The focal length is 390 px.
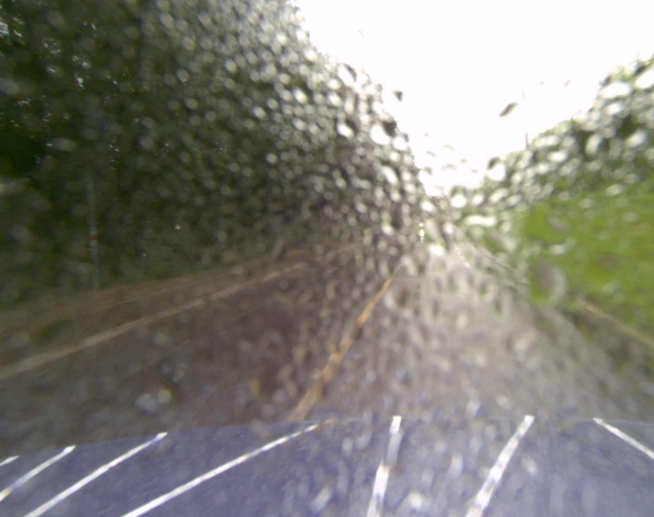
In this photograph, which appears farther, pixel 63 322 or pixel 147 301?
pixel 147 301

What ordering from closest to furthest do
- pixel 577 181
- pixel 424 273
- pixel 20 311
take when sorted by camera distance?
1. pixel 20 311
2. pixel 424 273
3. pixel 577 181

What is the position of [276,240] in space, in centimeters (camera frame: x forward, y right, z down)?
(1961, -223, -94)

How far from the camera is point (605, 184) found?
12.8 m

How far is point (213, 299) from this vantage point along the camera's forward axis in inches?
365

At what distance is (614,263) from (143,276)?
11233 mm

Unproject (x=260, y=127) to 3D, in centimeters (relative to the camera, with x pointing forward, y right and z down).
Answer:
(1118, -174, -369)

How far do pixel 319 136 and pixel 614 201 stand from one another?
9.70 meters

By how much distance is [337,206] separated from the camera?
26.9 meters

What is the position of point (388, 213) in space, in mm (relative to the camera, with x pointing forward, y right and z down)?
(45284, 7608, -5343)

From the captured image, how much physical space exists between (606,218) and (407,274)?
5.32 meters

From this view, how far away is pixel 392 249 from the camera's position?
66.3 feet

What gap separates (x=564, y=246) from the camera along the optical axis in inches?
360

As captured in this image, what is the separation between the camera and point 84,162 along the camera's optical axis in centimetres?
1015

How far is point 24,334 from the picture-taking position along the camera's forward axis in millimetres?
7278

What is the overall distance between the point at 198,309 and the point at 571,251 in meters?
8.24

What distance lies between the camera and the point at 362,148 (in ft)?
68.8

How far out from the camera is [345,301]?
26.9ft

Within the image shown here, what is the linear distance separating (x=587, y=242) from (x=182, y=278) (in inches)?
434

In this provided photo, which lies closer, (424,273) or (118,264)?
(424,273)

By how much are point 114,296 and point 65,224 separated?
76.4 inches

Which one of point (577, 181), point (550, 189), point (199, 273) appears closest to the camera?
point (199, 273)

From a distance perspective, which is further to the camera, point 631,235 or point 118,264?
point 118,264
